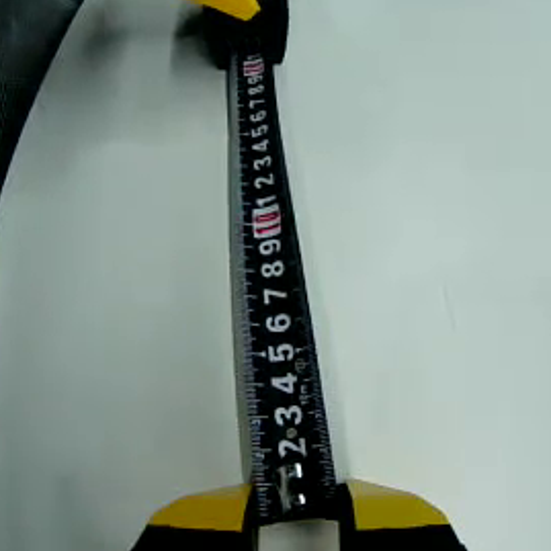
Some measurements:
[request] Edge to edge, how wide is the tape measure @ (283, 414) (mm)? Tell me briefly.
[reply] Width-wise, the tape measure @ (283, 414) comes in at 24 mm.
